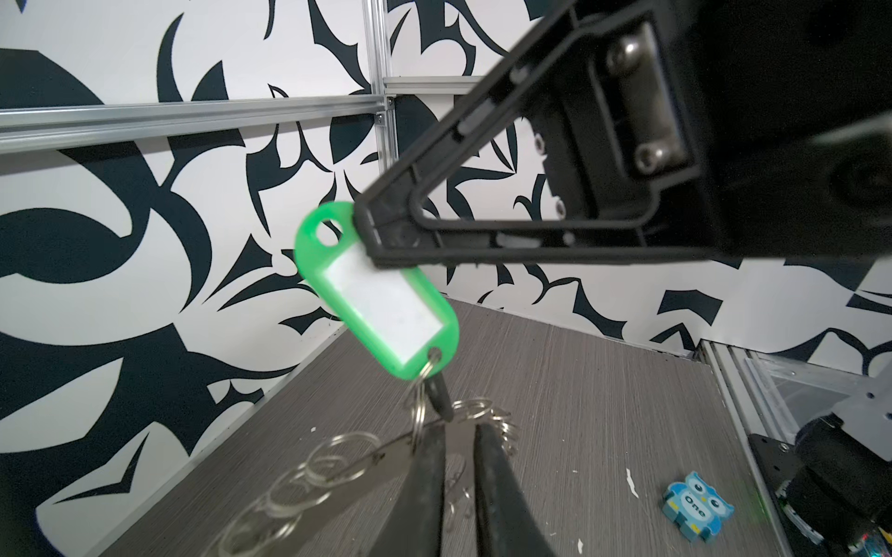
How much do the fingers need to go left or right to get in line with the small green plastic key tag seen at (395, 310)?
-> Left 1.5 cm.
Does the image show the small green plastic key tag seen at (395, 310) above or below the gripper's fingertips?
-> Above.
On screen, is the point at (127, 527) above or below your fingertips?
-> Below.
